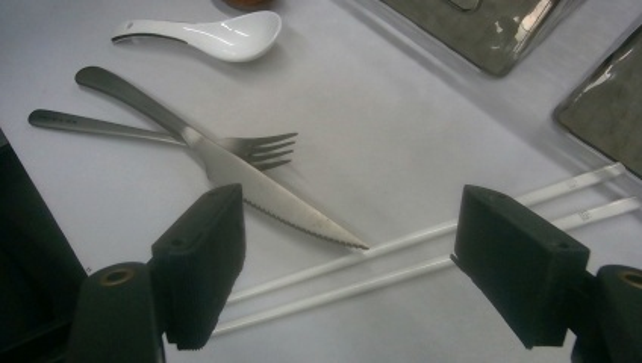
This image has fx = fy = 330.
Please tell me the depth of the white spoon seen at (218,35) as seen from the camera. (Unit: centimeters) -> about 22.6 centimetres
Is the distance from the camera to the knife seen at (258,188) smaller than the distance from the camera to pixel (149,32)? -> yep
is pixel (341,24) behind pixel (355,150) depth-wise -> yep
